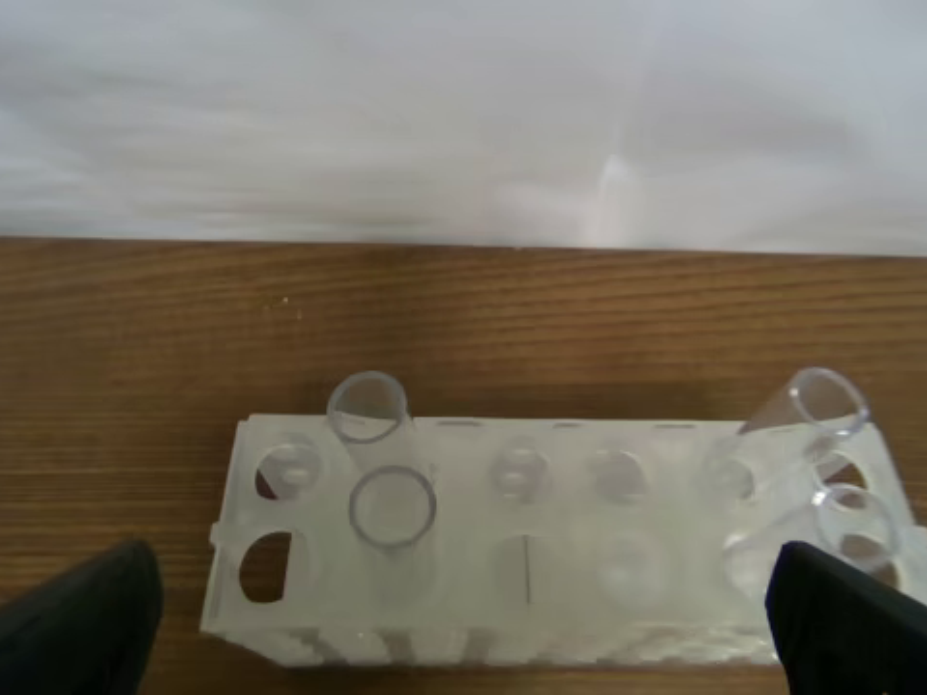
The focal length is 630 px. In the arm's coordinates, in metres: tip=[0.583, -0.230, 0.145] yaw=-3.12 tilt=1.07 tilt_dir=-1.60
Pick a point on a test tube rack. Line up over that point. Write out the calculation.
Test tube rack: at (526, 601)
Going straight down, the gripper lands at: (448, 646)
Offset right in the image ≈ 0.019 m
Offset up in the image ≈ 0.011 m
Image right, in the arm's axes = (cos(yaw), sin(yaw)) = (cos(-3.12), sin(-3.12)) = (-1.000, -0.022)
Image up, in the arm's axes = (-sin(yaw), cos(yaw)) = (0.022, -1.000)
Move = offset right × image right + offset up × image up = 0.019 × (-1.000, -0.022) + 0.011 × (0.022, -1.000) = (-0.019, -0.011) m
Goal = tip + move = (0.583, -0.230) + (-0.019, -0.011) = (0.564, -0.241) m
Distance to move = √((-0.019)² + (-0.011)²) = 0.022 m
Already lined up (within 0.02 m)? 0.022 ≥ 0.02, so no
